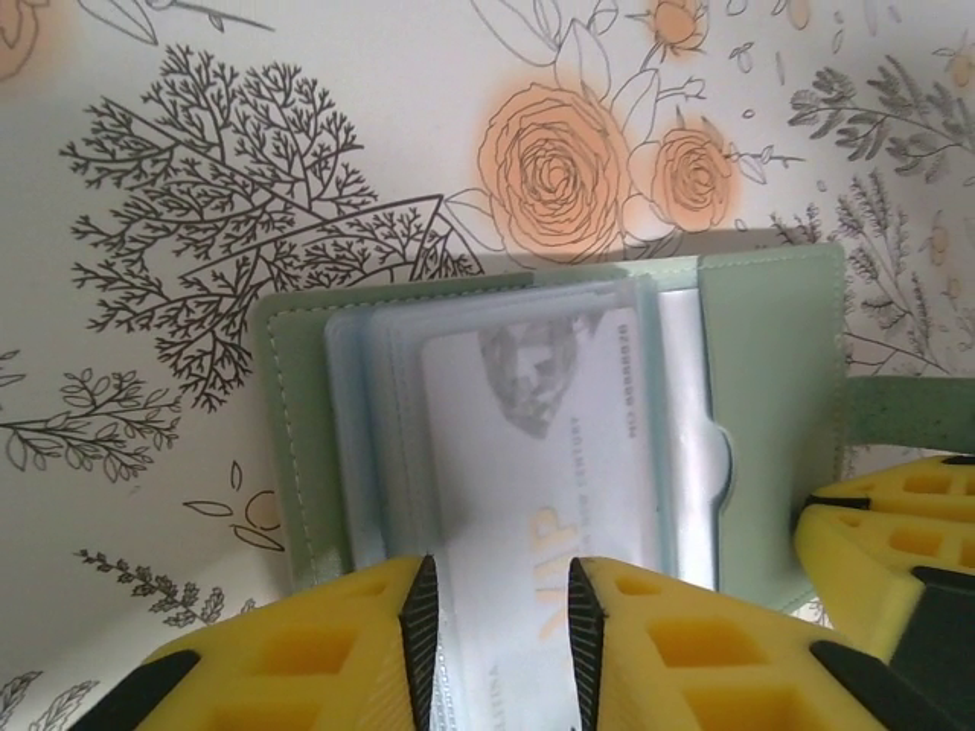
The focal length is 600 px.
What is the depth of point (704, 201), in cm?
15.2
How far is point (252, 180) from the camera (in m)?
0.102
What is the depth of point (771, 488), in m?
0.159
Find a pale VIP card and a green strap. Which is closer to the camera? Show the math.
Pale VIP card: at (537, 404), depth ~ 11.8 cm
Green strap: at (895, 410), depth ~ 17.5 cm
Compare the depths: 11.8 < 17.5
Closer to the camera: pale VIP card
